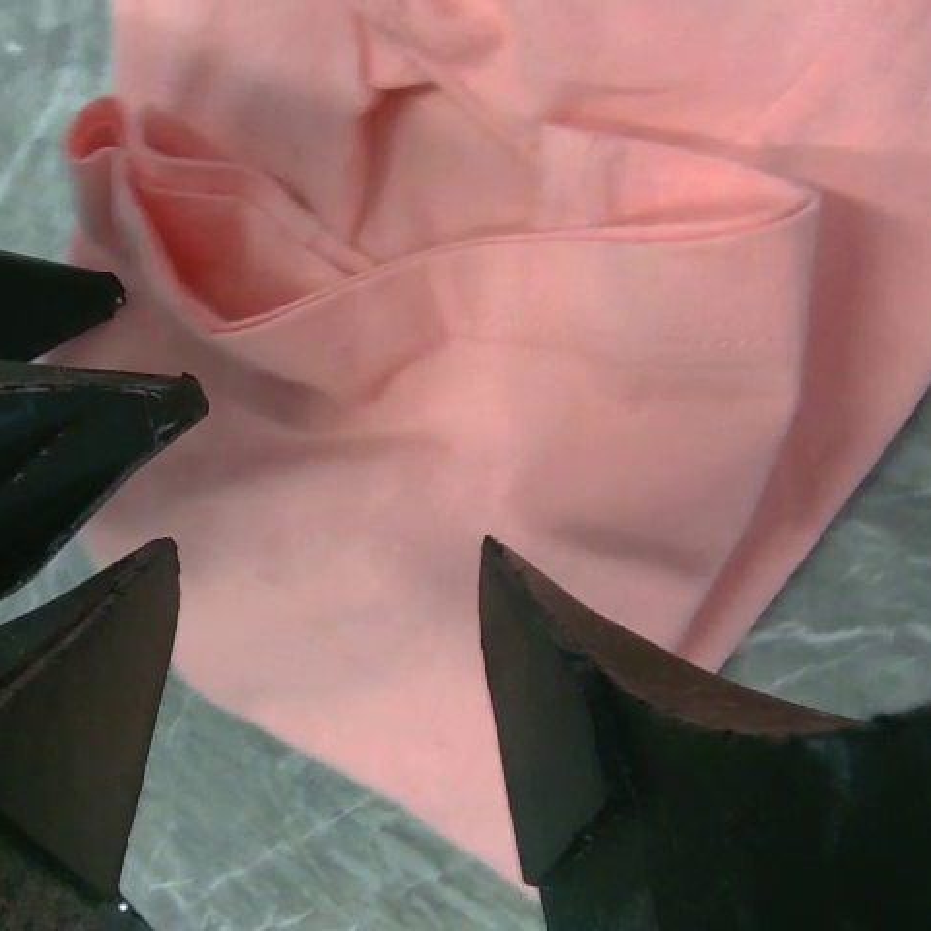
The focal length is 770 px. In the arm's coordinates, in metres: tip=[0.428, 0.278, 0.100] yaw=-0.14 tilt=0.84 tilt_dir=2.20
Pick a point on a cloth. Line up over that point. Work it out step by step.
Cloth: pixel (580, 282)
Spot straight below the gripper: (483, 474)
Gap right in the image ≈ 0.022 m
Gap up in the image ≈ 0.050 m
Image right, in the arm's axes = (cos(yaw), sin(yaw)) = (cos(-0.14), sin(-0.14)) = (0.990, -0.140)
Image up, in the arm's axes = (-sin(yaw), cos(yaw)) = (0.140, 0.990)
Move = gap right * image right + gap up * image up = 0.022 * (0.990, -0.140) + 0.050 * (0.140, 0.990) = (0.029, 0.046) m
Goal = tip + move = (0.428, 0.278) + (0.029, 0.046) = (0.457, 0.324) m
Distance to move = sqrt(0.029^2 + 0.046^2) = 0.054 m
Lined up to begin with (within 0.02 m)? 0.054 >= 0.02, so no
